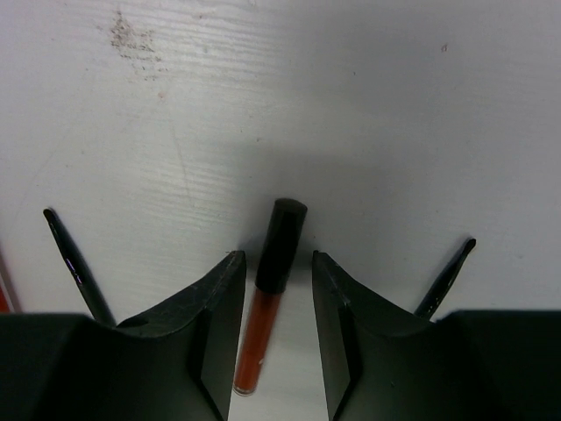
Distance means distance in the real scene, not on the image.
dist the spot at pixel [145, 41] to the spot at pixel [222, 228]: 0.074m
the spot at pixel [215, 124] observed depth: 0.127m
the spot at pixel [396, 249] distance to camera: 0.145m
the spot at pixel [50, 46] depth: 0.119m
the spot at pixel [145, 41] depth from viewpoint: 0.117m
the spot at pixel [407, 277]–the spot at pixel [215, 124] distance: 0.103m
nearer item, the spot at pixel [224, 94] vs the spot at pixel [407, 277]: the spot at pixel [224, 94]
the spot at pixel [222, 228] camera depth: 0.144m
